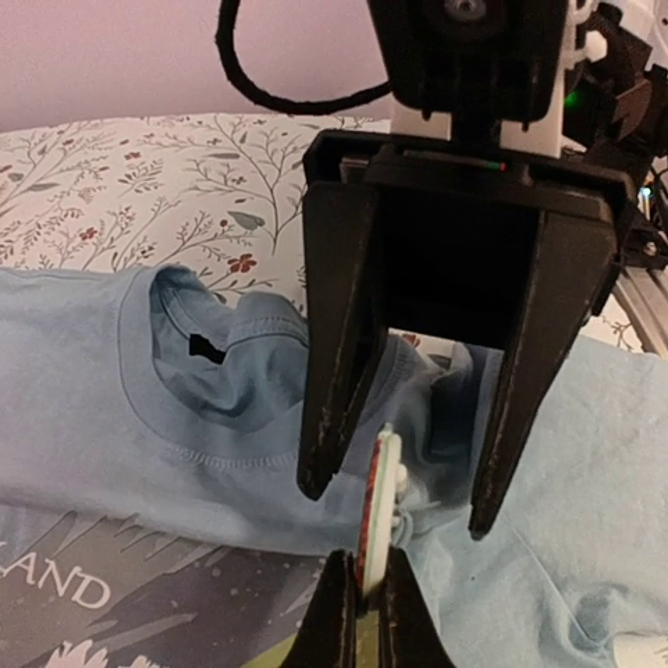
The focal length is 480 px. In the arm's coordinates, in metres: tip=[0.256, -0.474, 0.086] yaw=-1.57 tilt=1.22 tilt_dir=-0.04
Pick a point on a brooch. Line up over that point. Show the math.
Brooch: at (382, 493)
Going straight down, the gripper lands at: (366, 567)
Offset right in the image: about 0.001 m
Offset up in the image: about 0.009 m
Image right, in the arm's axes = (cos(yaw), sin(yaw)) = (cos(-1.57), sin(-1.57)) = (0.001, -1.000)
Image up, in the arm's axes = (-sin(yaw), cos(yaw)) = (1.000, 0.001)
Move = offset right * image right + offset up * image up = 0.001 * (0.001, -1.000) + 0.009 * (1.000, 0.001) = (0.009, -0.001) m
New position = tip + move = (0.256, -0.474) + (0.009, -0.001) = (0.265, -0.475) m
Length of the move = sqrt(0.009^2 + (-0.001)^2) = 0.009 m
Lined up before moving (within 0.02 m)? 0.009 < 0.02, so yes
